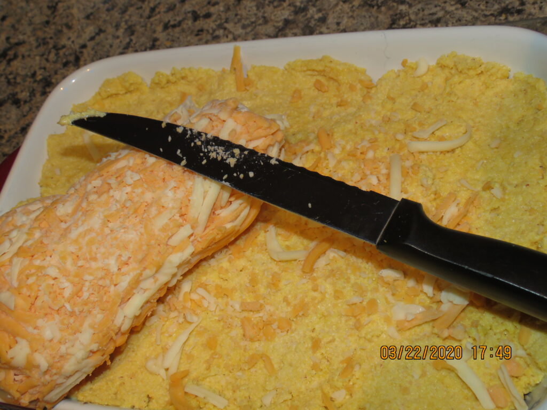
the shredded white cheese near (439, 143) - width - 0.4 centimetres
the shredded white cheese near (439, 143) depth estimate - 26.4 centimetres
